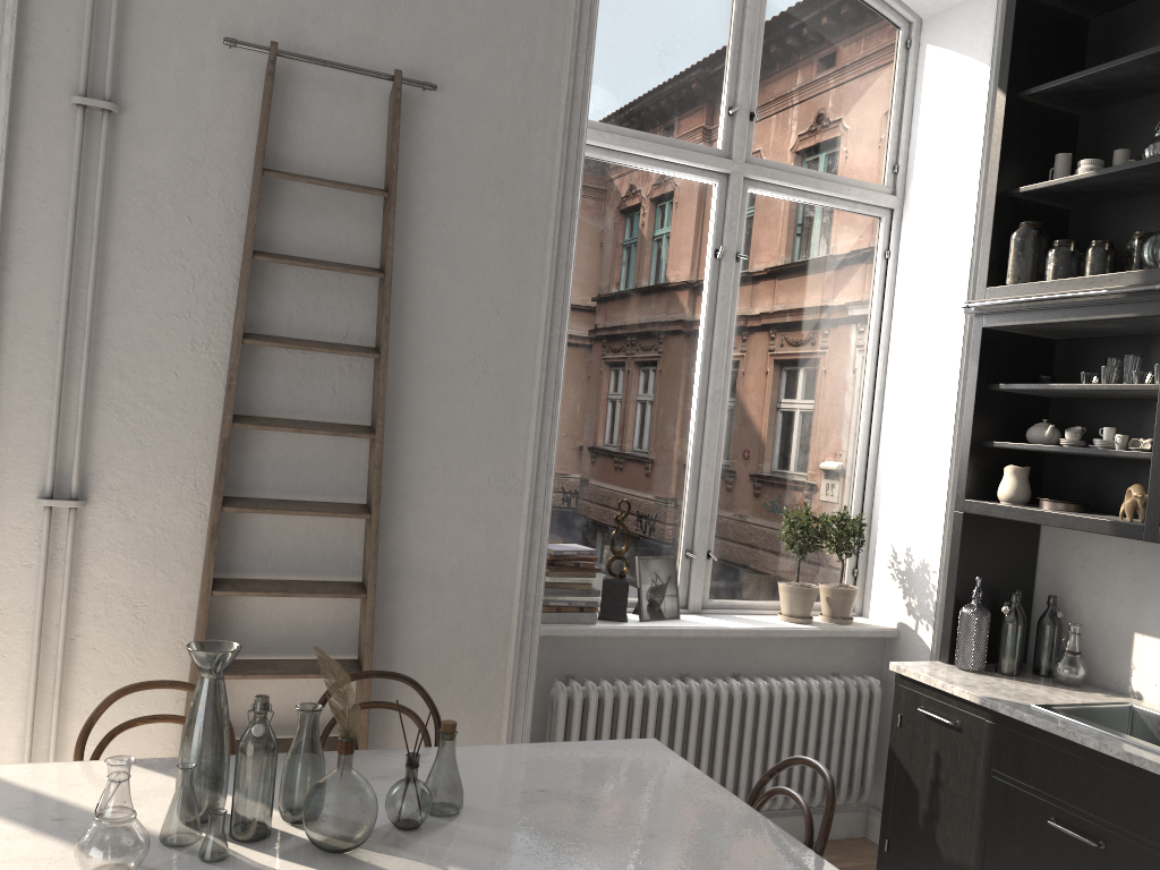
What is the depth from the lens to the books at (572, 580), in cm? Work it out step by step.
Opposite edges: (545, 579), (598, 580)
Real size parallel to the image plane: about 20.8 cm
Size in the image = sqrt((598 - 545)^2 + (580 - 579)^2) = 53 px
Focal length: about 1000 px
Distance = focal length * real size / size in the image = 1000 * 20.8 / 53 = 392.5 cm
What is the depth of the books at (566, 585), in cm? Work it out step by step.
Opposite edges: (544, 585), (592, 585)
Real size parallel to the image plane: about 18.7 cm
Size in the image = 592 - 544 = 48 px
Distance = focal length * real size / size in the image = 1000 * 18.7 / 48 = 389.6 cm
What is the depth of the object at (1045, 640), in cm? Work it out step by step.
Opposite edges: (1054, 595), (1044, 677)
Real size parallel to the image plane: about 31.0 cm
Size in the image = sqrt((1054 - 1044)^2 + (677 - 595)^2) = 83 px
Distance = focal length * real size / size in the image = 1000 * 31.0 / 83 = 373.5 cm
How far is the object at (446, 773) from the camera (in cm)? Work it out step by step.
Opposite edges: (442, 721), (451, 816)
Real size parallel to the image plane: about 22.7 cm
Size in the image = sqrt((451 - 442)^2 + (816 - 721)^2) = 95 px
Distance = focal length * real size / size in the image = 1000 * 22.7 / 95 = 238.9 cm
